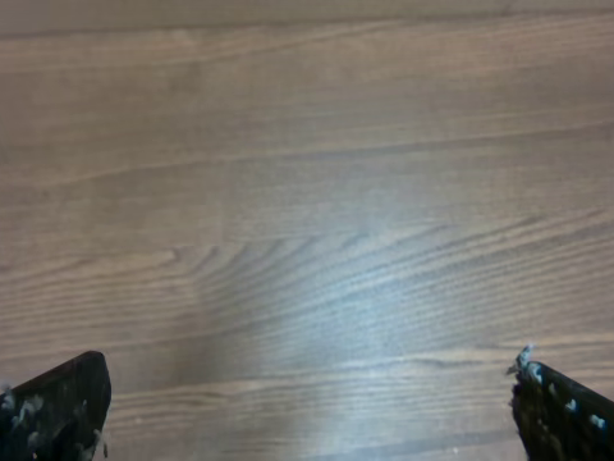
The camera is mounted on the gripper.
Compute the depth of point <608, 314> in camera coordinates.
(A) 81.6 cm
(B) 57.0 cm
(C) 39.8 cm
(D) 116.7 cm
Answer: (C)
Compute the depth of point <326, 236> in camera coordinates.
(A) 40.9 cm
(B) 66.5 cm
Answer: (A)
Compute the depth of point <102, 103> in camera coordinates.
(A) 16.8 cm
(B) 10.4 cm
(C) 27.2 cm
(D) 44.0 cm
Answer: (D)
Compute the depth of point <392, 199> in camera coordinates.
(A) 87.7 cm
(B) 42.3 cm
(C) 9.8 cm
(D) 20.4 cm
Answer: (B)
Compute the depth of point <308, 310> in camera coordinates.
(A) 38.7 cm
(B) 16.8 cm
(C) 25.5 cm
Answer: (A)
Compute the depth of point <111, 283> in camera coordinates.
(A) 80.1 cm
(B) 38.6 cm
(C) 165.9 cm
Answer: (B)
